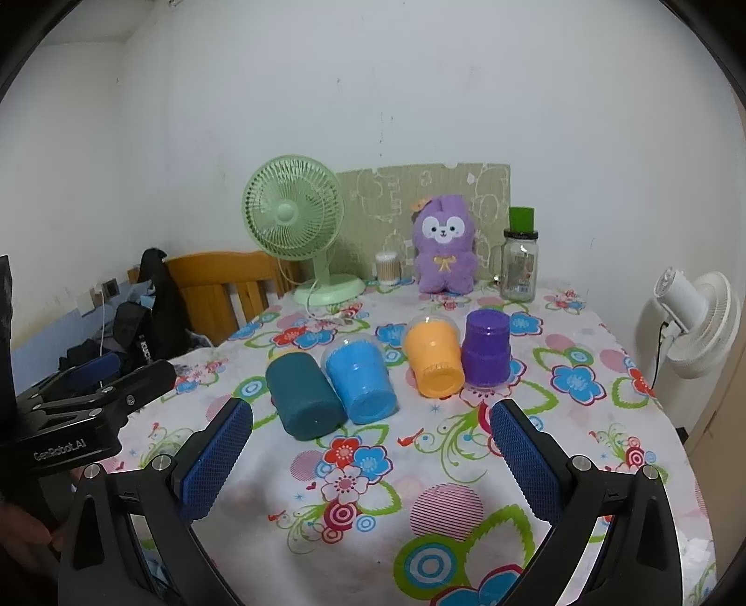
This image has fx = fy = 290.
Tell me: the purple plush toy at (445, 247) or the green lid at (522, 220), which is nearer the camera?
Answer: Going with the green lid.
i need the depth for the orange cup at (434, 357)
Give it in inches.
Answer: Roughly 11.9 in.
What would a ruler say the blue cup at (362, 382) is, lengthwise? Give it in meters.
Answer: Around 0.090 m, longest side.
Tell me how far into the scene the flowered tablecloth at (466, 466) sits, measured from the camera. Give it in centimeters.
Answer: Roughly 22.3 cm.
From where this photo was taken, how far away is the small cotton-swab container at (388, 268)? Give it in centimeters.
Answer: It's 67.6 cm away.
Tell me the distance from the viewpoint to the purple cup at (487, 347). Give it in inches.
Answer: 11.7 in from the camera.
